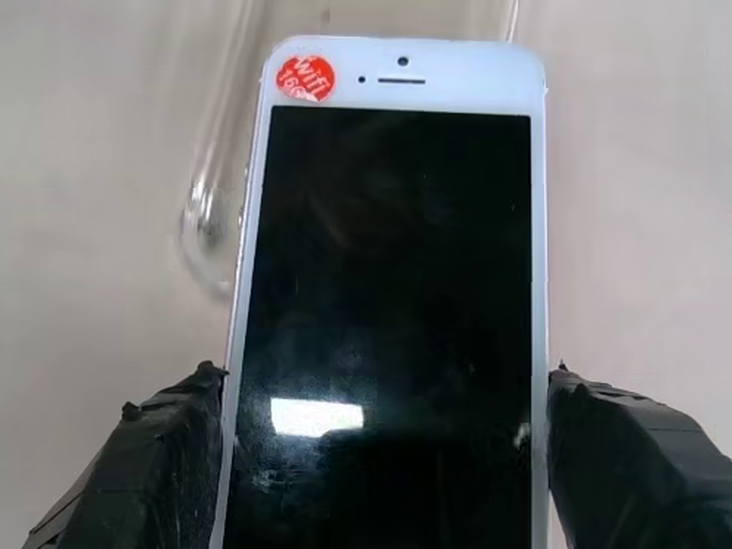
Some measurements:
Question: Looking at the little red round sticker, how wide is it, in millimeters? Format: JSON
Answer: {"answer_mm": 11}

